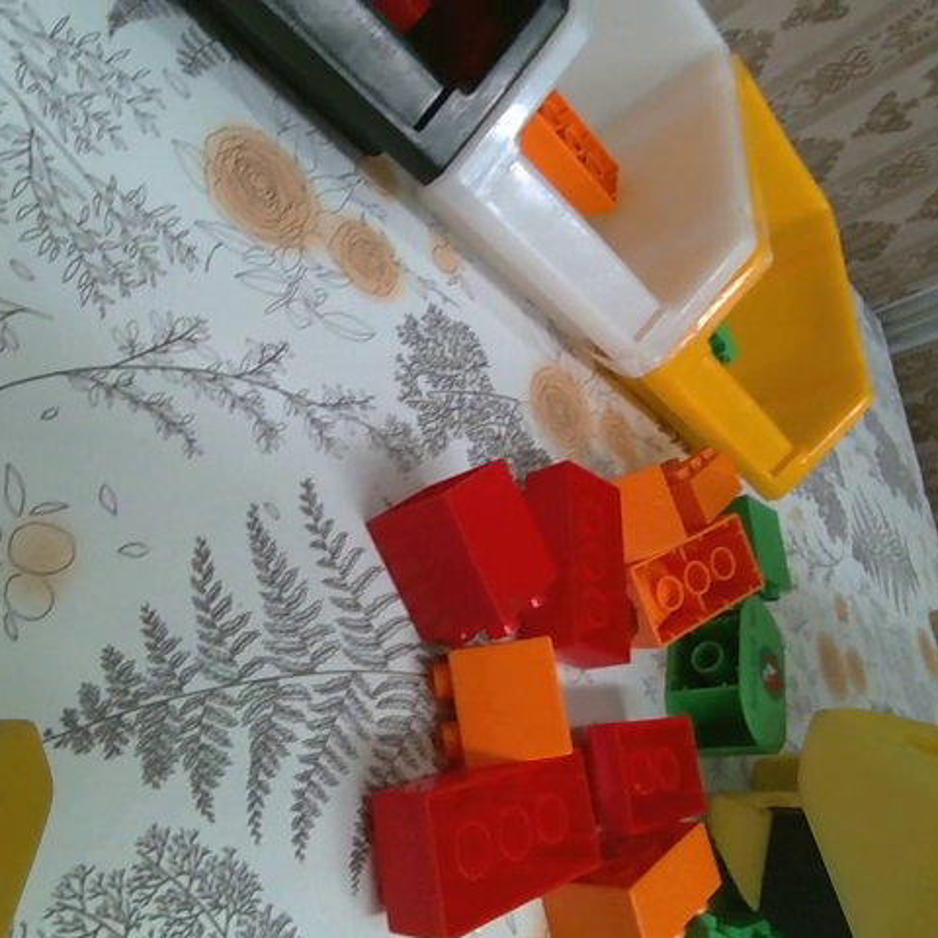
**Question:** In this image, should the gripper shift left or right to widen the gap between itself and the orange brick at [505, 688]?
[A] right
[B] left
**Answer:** B

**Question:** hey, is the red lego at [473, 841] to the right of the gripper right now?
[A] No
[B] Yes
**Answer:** B

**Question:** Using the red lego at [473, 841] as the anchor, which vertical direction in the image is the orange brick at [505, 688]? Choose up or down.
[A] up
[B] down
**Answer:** A

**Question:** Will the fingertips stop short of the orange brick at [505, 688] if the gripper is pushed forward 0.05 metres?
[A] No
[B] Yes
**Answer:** B

